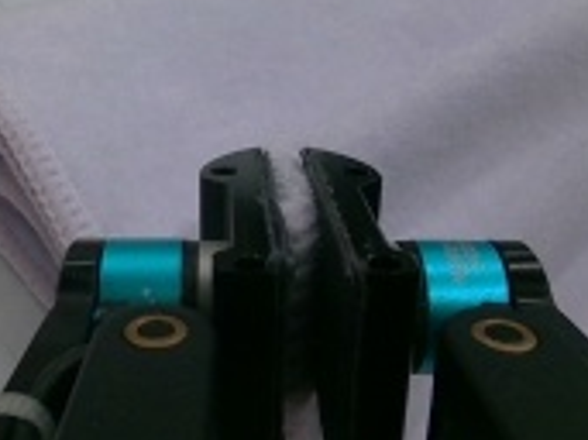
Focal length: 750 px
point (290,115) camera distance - 19cm
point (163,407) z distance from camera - 6cm
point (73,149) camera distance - 15cm
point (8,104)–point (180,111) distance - 5cm
